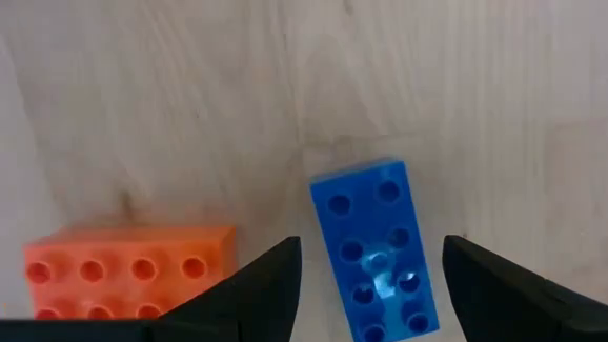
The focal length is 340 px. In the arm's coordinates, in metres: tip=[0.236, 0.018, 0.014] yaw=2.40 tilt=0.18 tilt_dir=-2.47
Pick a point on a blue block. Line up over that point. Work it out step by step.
Blue block: pixel (378, 258)
Going straight down, the gripper lands at: (368, 245)
Error right in the image ≈ 0.003 m
Error up in the image ≈ -0.005 m
Image right, in the arm's axes = (cos(yaw), sin(yaw)) = (cos(2.40), sin(2.40)) = (-0.737, 0.675)
Image up, in the arm's axes = (-sin(yaw), cos(yaw)) = (-0.675, -0.737)
Move = error right · image right + error up · image up = 0.003 · (-0.737, 0.675) + (-0.005) · (-0.675, -0.737) = (0.001, 0.006) m
New position = tip + move = (0.236, 0.018) + (0.001, 0.006) = (0.237, 0.024) m
Distance to move = √(0.001² + 0.006²) = 0.006 m
Lined up already (within 0.02 m)? 0.006 < 0.02, so yes
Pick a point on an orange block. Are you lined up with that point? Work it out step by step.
Orange block: pixel (132, 267)
Going straight down, the gripper lands at: (368, 245)
Error right in the image ≈ -0.075 m
Error up in the image ≈ -0.005 m
Image right, in the arm's axes = (cos(yaw), sin(yaw)) = (cos(2.40), sin(2.40)) = (-0.737, 0.675)
Image up, in the arm's axes = (-sin(yaw), cos(yaw)) = (-0.675, -0.737)
Move = error right · image right + error up · image up = -0.075 · (-0.737, 0.675) + (-0.005) · (-0.675, -0.737) = (0.059, -0.047) m
New position = tip + move = (0.236, 0.018) + (0.059, -0.047) = (0.295, -0.029) m
Distance to move = √(0.059² + (-0.047)²) = 0.075 m
Lined up (within 0.02 m)? 0.075 ≥ 0.02, so no
